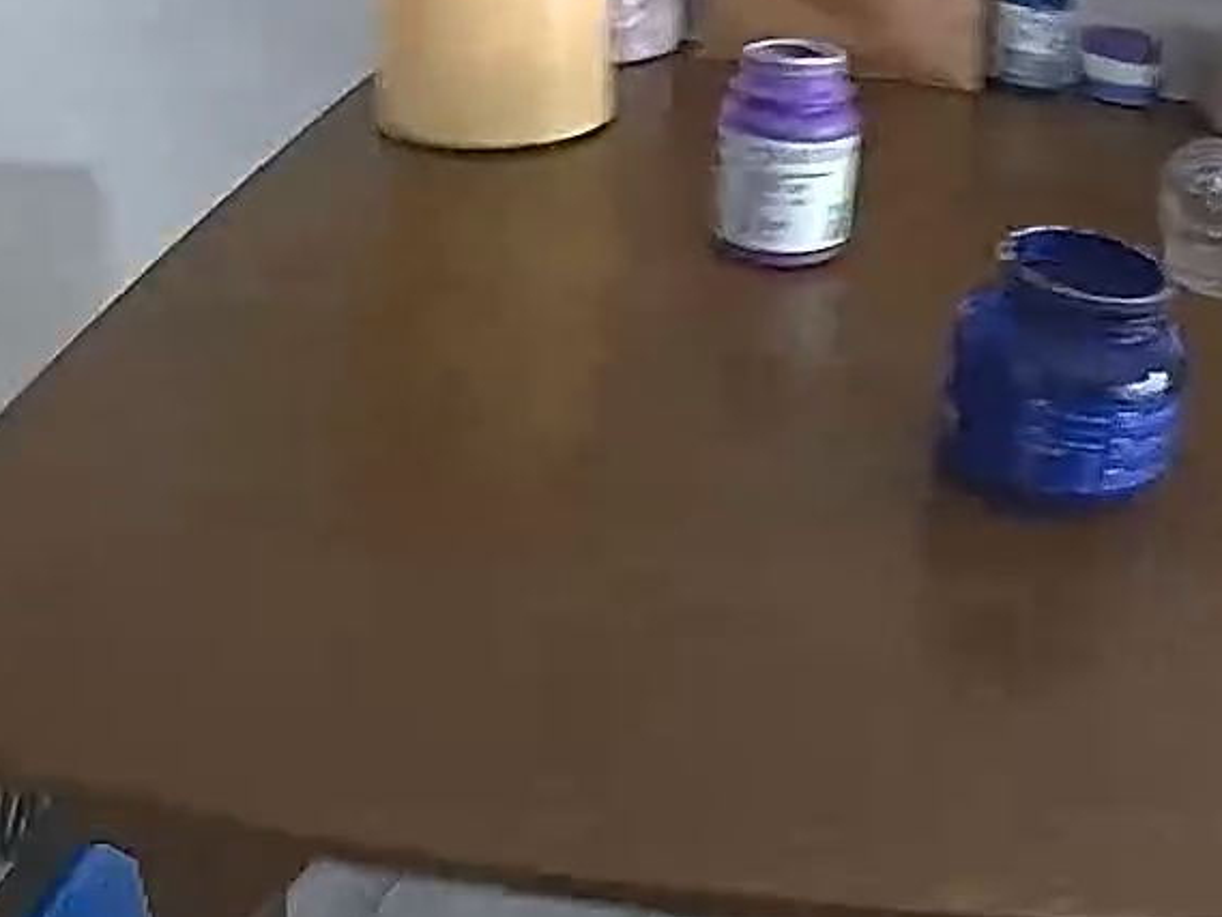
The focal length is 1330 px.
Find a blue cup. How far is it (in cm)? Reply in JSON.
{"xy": [1059, 398], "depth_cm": 43.4}
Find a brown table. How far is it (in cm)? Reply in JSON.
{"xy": [626, 641], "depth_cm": 39.1}
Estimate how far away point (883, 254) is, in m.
0.645
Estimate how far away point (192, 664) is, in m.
0.366
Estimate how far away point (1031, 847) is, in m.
0.329
